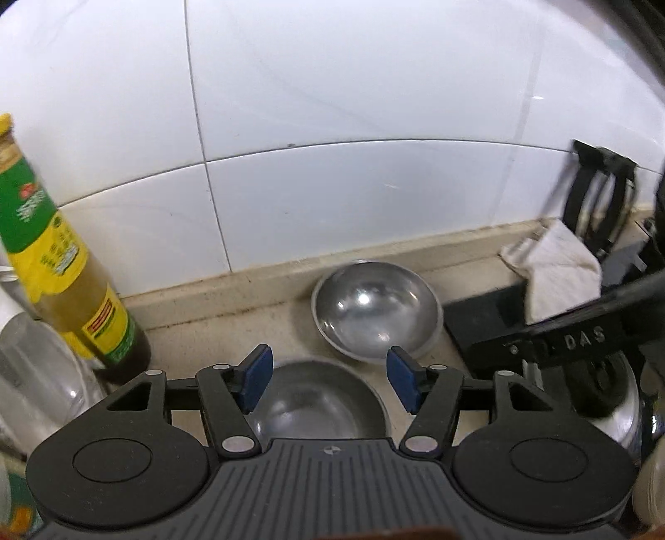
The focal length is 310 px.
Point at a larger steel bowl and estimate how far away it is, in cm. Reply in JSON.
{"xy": [376, 310], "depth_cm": 29.6}
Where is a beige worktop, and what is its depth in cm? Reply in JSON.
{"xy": [233, 291], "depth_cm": 30.7}
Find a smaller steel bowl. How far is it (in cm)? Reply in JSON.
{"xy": [320, 403], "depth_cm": 22.3}
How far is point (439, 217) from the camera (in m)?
0.345
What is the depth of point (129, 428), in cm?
5.6
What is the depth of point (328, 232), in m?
0.312
